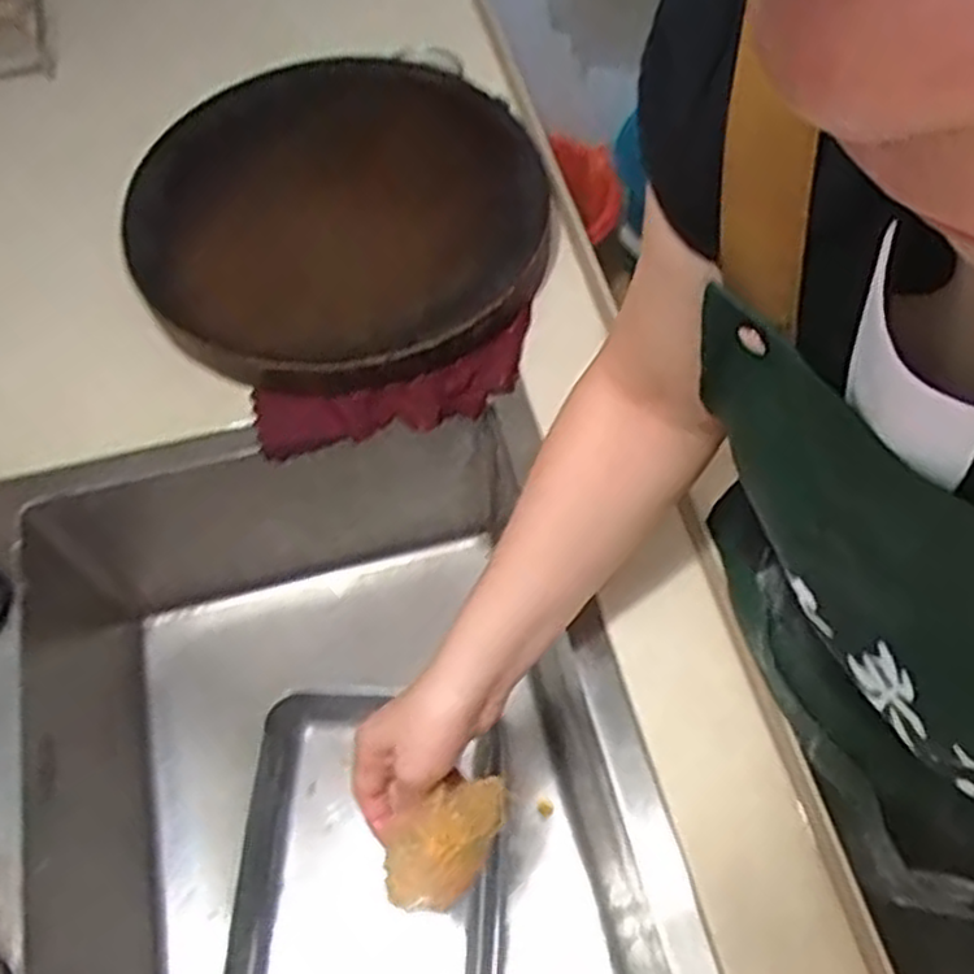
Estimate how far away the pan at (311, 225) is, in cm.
73.3
